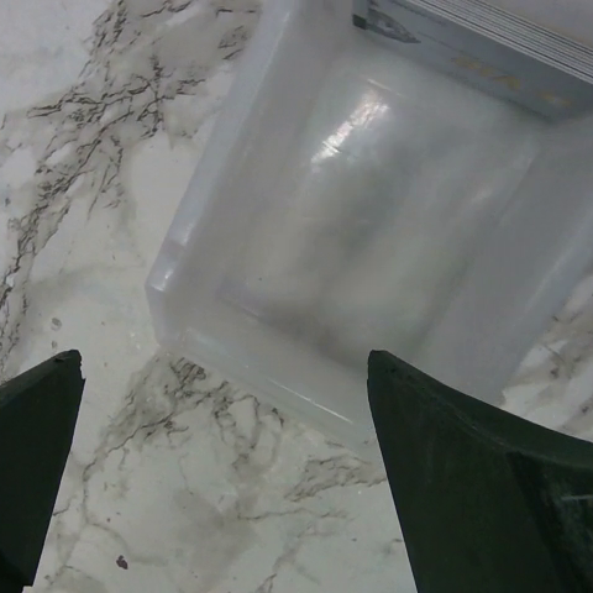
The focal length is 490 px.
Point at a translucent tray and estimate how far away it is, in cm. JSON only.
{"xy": [313, 371], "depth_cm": 24.8}
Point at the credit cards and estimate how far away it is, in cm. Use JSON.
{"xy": [486, 62], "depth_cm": 17.3}
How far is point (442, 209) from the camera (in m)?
0.22
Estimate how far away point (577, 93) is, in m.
0.16
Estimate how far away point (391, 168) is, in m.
0.22
